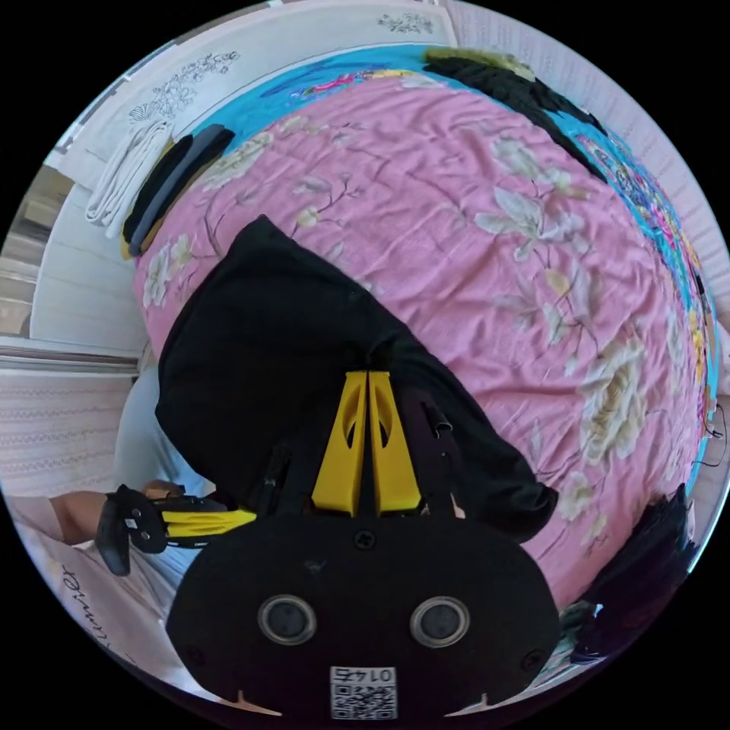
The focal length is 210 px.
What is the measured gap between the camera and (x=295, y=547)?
4.1 cm

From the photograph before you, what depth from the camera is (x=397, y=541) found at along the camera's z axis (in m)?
0.043

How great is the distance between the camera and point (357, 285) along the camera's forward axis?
0.144m

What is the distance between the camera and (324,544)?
0.139 ft

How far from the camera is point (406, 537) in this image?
0.044 metres
